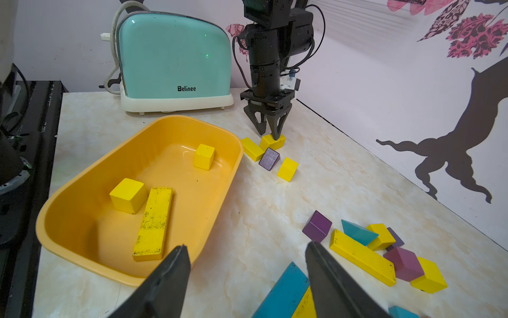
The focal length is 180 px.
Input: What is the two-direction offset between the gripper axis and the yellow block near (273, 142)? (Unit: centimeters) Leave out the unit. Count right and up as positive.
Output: [+5.5, -7.3]
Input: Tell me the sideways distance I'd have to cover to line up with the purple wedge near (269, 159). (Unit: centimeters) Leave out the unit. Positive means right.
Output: +4.3
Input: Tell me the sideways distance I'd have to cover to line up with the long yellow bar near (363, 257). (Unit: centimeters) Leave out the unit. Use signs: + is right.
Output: +17.1
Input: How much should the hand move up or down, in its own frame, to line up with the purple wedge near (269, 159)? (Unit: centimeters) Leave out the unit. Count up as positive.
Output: -9.3
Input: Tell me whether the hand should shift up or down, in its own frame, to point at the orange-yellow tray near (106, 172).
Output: down
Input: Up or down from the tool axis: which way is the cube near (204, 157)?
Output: down
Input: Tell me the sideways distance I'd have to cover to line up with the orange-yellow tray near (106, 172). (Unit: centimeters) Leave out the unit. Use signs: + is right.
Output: -18.6
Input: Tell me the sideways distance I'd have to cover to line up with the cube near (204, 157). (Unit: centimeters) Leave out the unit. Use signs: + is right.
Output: -7.9
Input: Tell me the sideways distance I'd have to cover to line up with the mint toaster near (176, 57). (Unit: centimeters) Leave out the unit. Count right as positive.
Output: -15.8
